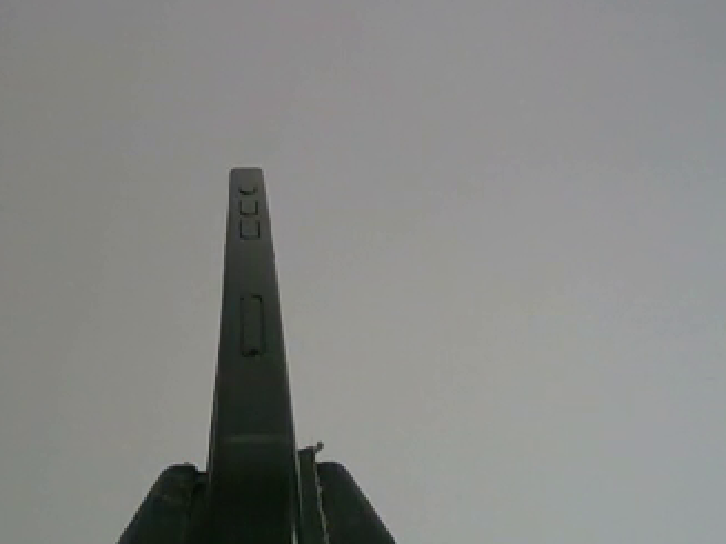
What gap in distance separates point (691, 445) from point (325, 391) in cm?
24.9

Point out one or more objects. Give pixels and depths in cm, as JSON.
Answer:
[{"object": "phone", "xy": [251, 343], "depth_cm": 10.4}]

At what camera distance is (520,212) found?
2.137 feet

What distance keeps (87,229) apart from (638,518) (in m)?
0.415

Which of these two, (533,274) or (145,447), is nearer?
(145,447)

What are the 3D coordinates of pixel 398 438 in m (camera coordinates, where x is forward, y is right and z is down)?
(0.590, 0.022, 0.109)

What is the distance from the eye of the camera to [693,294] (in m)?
0.656

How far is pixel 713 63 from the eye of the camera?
717 mm

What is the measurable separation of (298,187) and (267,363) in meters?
0.532

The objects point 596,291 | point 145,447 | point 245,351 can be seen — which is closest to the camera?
point 245,351

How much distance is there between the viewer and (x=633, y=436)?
0.619 meters

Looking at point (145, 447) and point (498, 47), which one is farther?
point (498, 47)

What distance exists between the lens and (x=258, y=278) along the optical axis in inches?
4.81

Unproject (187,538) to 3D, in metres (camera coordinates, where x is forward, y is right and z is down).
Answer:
(0.077, -0.016, 0.024)

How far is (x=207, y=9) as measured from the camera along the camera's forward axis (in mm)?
652

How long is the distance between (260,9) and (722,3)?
379 mm

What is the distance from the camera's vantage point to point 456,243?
0.635 metres

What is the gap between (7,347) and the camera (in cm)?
56.1
